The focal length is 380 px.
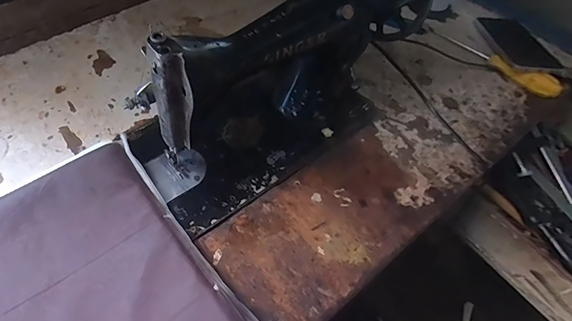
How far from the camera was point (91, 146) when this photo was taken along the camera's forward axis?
462 millimetres

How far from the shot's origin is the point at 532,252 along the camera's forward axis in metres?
0.581

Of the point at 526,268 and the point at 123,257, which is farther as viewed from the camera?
the point at 526,268

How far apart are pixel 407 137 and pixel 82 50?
20.10 inches

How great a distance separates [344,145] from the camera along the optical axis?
21.00 inches

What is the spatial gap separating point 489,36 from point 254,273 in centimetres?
58.8

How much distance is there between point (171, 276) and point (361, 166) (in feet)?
0.922

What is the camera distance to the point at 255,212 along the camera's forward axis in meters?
0.451

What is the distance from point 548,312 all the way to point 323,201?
15.46 inches

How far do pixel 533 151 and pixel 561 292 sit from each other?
0.736 ft

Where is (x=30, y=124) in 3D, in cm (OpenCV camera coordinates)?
(-34.5, -4.8, 46.3)

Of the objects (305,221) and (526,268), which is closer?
(305,221)

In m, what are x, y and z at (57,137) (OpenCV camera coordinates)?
(-0.302, -0.030, 0.461)

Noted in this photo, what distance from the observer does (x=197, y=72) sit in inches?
13.95

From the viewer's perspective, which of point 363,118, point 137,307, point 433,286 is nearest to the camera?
point 137,307

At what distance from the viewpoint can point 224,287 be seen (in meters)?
0.375

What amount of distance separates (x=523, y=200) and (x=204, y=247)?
0.504 metres

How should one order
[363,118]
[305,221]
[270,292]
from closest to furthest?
[270,292]
[305,221]
[363,118]

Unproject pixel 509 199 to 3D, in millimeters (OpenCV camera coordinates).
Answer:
(341, 59, 637)

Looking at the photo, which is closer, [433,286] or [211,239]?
[211,239]

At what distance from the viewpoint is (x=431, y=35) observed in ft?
2.272

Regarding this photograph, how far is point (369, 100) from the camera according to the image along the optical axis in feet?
1.920

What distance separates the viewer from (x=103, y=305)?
13.94 inches
